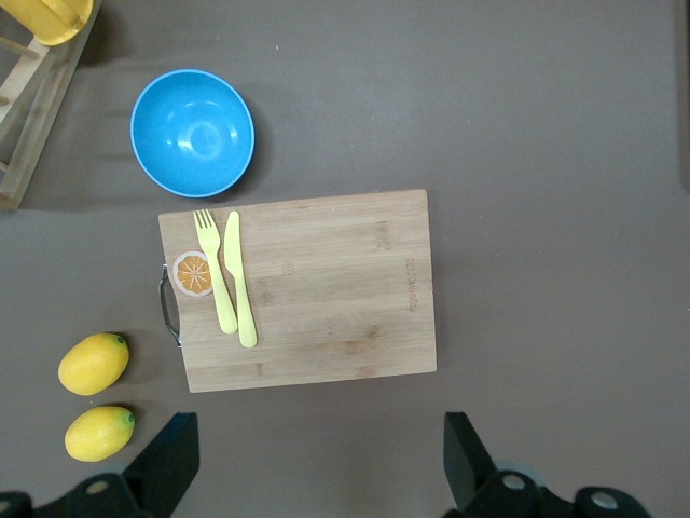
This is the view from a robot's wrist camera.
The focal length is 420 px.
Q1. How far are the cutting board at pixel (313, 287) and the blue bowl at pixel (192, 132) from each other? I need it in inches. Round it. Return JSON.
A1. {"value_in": 9}

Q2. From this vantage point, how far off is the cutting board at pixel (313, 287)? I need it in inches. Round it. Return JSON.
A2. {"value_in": 21}

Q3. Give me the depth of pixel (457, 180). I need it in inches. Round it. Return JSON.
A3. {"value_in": 20}

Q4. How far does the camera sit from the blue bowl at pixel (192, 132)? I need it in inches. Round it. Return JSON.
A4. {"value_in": 19}

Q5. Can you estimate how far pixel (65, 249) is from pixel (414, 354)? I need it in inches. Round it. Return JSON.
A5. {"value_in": 18}

